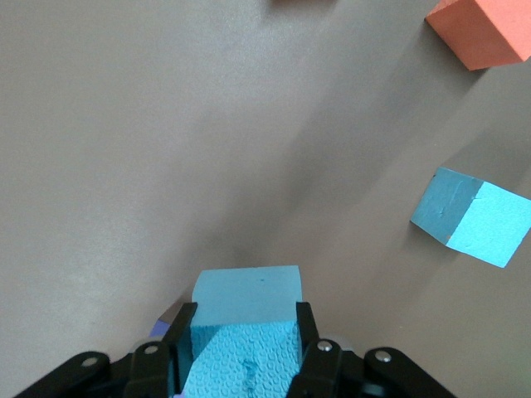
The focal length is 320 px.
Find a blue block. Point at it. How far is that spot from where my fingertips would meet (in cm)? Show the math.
Where the fingertips would meet: at (246, 317), depth: about 16.4 cm
Blue block: at (482, 220), depth: about 25.0 cm
Forward = object depth - fingertip depth = 25.0 - 16.4 = 8.6 cm
Right of the fingertips: about 18.0 cm
Down from the fingertips: about -4.4 cm
Straight-line distance = sqrt(forward^2 + right^2 + down^2) = sqrt(8.6^2 + 18.0^2 + (-4.4)^2) = 20.4 cm
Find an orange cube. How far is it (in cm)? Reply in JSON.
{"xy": [487, 32], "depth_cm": 22.1}
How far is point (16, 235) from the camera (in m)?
0.302
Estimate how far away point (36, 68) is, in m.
0.260
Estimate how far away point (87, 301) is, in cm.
32.6
